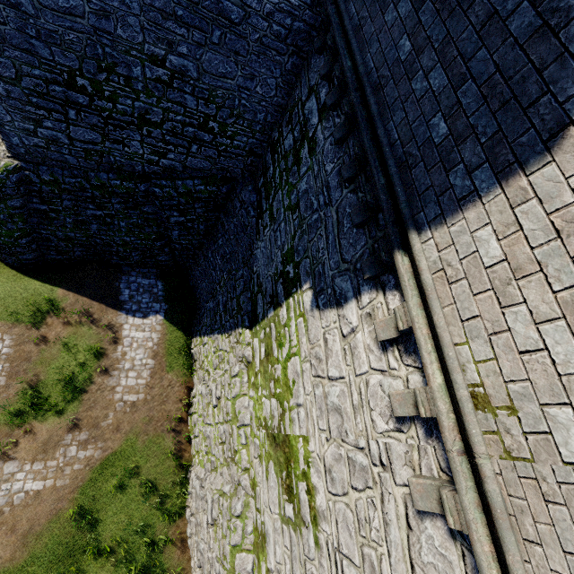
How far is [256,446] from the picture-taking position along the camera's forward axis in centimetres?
877

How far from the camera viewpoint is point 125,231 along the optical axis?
12.8 m

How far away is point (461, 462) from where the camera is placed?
275 centimetres

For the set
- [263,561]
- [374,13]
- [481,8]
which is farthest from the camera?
[263,561]

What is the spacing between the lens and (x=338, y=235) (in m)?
5.68

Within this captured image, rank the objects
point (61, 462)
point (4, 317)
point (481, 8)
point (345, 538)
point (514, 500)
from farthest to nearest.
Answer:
point (4, 317)
point (61, 462)
point (345, 538)
point (481, 8)
point (514, 500)

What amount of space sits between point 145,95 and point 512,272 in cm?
995

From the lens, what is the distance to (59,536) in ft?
33.1

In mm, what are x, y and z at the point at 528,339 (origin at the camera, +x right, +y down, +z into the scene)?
(1906, 414, 2264)

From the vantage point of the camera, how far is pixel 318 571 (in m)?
5.34

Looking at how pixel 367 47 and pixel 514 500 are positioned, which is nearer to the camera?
pixel 514 500

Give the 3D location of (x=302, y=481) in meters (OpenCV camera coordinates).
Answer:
(0.34, 4.15, 6.13)

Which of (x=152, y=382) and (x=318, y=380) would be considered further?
(x=152, y=382)

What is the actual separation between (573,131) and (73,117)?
1146 centimetres

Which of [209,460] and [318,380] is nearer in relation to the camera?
[318,380]

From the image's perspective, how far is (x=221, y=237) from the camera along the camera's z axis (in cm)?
1262

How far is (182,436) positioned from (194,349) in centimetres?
378

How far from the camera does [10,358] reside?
1163cm

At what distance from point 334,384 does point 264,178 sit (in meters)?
7.68

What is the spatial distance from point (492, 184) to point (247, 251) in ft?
29.6

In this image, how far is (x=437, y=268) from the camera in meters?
3.05

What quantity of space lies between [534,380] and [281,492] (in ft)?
22.2

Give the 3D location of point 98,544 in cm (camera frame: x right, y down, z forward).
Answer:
(-687, 938, 1044)
